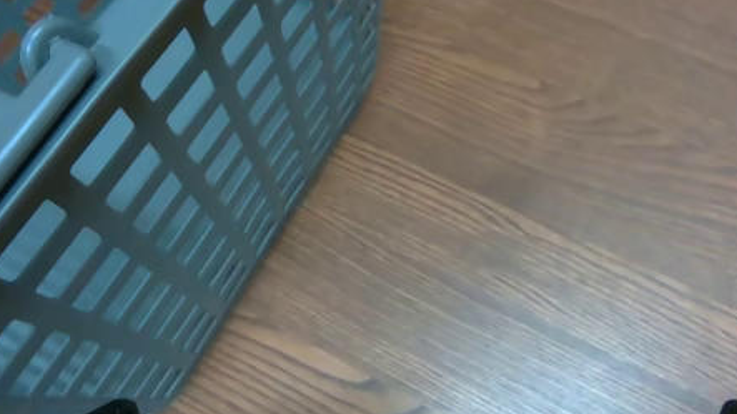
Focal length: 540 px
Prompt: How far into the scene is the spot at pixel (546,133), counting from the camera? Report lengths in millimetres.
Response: 436 mm

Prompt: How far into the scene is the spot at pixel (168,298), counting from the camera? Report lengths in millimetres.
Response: 278 mm

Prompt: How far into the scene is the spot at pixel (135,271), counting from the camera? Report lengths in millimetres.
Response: 240 mm

